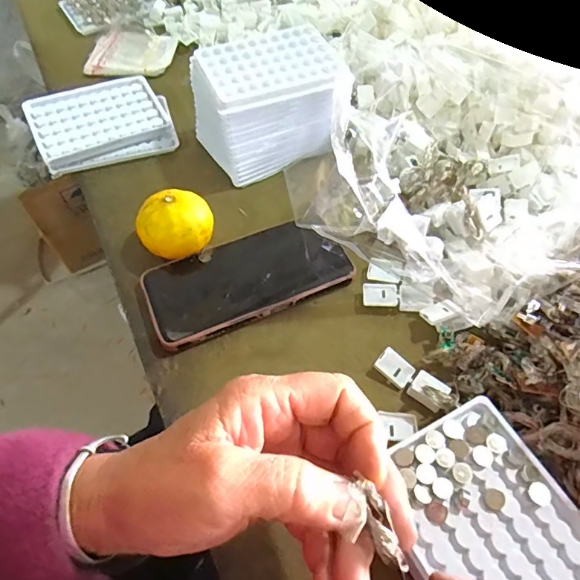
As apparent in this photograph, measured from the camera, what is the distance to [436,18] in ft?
1.650

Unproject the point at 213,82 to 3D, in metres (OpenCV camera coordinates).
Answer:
(-0.067, -0.183, 0.412)

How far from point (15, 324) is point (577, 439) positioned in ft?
4.179

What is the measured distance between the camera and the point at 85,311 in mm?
1195

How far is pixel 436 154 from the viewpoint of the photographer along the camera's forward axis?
43.2 cm

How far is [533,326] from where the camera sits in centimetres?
31.8

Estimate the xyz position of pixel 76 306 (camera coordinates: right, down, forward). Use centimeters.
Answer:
(-54.8, 4.3, 120.5)

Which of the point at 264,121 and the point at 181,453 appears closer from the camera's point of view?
the point at 181,453

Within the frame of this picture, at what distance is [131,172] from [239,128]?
0.132m

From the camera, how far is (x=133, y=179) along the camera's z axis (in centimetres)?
46.5

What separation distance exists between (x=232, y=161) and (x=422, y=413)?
27.2 centimetres

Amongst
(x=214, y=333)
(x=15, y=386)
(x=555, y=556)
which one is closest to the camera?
(x=555, y=556)

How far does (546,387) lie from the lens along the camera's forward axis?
30.7 centimetres

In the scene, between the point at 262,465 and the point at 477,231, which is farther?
the point at 477,231

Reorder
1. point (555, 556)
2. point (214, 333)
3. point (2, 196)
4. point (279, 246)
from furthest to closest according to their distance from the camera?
1. point (2, 196)
2. point (279, 246)
3. point (214, 333)
4. point (555, 556)

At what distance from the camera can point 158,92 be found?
0.527m

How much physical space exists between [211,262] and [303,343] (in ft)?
0.345

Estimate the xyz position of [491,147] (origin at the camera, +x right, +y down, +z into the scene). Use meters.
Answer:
(0.194, -0.137, 0.450)

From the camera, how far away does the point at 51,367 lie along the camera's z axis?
115.2cm

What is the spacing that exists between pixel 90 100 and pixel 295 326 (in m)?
0.343

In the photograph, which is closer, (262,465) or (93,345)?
(262,465)

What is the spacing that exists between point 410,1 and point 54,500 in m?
0.572

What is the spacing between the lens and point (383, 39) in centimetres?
52.7
